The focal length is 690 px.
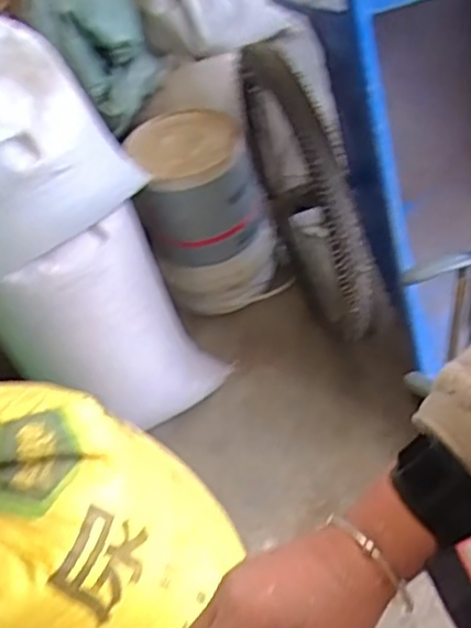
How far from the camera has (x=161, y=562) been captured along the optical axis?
0.915 metres

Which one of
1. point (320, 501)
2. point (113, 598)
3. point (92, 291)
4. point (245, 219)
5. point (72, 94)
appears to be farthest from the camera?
point (245, 219)

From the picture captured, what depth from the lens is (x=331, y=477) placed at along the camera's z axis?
147.7 centimetres

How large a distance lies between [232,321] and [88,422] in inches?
33.15

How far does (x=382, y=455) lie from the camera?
1504mm

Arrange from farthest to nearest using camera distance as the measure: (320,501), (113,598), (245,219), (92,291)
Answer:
1. (245,219)
2. (320,501)
3. (92,291)
4. (113,598)

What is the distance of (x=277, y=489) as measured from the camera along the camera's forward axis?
147.0 cm

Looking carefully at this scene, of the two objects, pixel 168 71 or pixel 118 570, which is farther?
pixel 168 71

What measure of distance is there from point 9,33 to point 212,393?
0.858 m

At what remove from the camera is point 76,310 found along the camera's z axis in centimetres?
129.3

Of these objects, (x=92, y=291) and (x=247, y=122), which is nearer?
(x=92, y=291)

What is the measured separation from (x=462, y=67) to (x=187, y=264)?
0.789 metres

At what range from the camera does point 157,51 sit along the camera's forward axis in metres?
1.727

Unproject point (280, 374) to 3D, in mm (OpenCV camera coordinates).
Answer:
(107, 141, 1626)

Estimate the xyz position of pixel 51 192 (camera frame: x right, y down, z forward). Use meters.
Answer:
(-0.300, -0.200, 1.142)

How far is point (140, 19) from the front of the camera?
1.672 metres

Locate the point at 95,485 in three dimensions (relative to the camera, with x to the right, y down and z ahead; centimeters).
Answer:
(-16.7, 20.5, 85.5)

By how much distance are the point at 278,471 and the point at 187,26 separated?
3.559 feet

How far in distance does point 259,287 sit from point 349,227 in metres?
0.625

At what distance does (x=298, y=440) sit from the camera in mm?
1533

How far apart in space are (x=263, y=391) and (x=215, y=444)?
168 mm

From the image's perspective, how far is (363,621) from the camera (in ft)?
1.117

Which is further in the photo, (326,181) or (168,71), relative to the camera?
(168,71)
